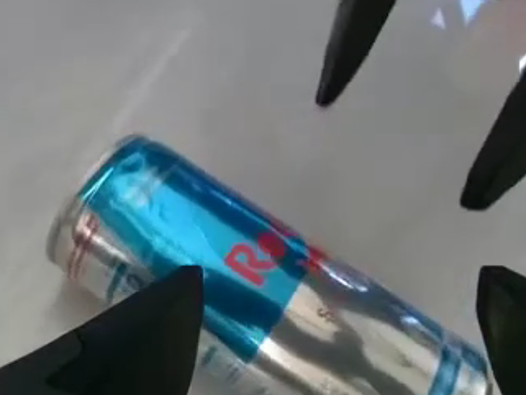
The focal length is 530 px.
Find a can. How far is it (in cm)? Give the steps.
Position in the image: (320, 346)
Opposite edges: (231, 384), (318, 250)
Size in pixels = √((318 - 231)² + (384 - 250)²) = 160 px
Physical size ≈ 4.8 cm
Depth = focal length × physical size / size in pixels = 530 × 4.8 / 160 = 15.9 cm
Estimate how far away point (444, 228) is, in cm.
26.9
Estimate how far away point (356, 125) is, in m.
0.29
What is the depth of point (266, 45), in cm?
30.2
